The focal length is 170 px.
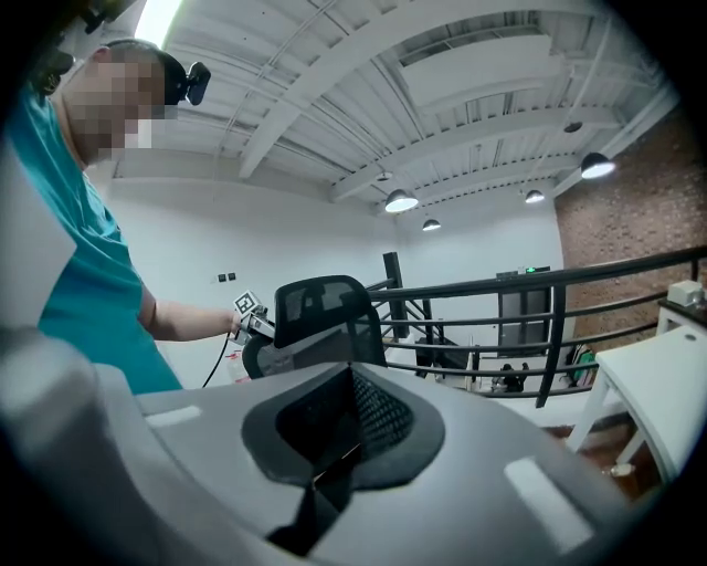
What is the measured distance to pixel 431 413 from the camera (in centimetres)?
5.1

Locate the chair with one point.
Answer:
(322, 315)
